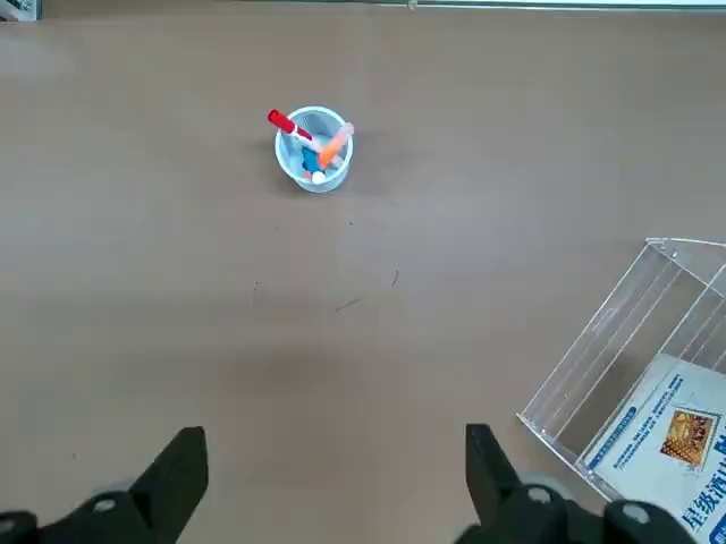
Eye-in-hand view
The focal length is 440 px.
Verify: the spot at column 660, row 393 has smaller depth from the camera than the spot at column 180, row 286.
Yes.

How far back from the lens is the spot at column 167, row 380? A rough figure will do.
That's 62 centimeters.

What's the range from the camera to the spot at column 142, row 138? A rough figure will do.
That's 60 centimeters.

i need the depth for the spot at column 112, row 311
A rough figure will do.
That's 61 centimeters.

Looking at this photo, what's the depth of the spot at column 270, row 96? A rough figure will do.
That's 60 centimeters.

